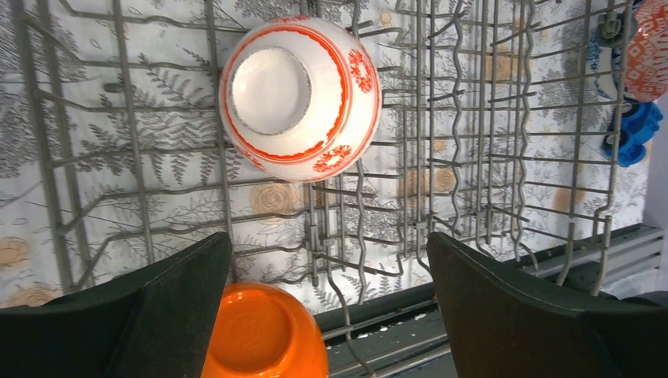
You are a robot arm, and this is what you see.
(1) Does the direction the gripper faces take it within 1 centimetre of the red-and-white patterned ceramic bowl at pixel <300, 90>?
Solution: Nope
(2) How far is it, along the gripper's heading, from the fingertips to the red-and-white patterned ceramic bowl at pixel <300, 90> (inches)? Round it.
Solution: Still 3 inches.
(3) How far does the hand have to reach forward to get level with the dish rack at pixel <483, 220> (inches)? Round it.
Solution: 6 inches from the fingertips.
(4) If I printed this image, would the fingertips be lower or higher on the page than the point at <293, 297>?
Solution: In the image, the fingertips appear higher than the point at <293, 297>.
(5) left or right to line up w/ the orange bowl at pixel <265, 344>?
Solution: Hmm, left.
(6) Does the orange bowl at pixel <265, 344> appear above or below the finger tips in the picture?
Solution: In the picture, the orange bowl at pixel <265, 344> is below the finger tips.
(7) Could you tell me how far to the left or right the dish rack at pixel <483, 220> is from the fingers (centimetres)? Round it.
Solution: For the dish rack at pixel <483, 220>: 18 centimetres to the right.
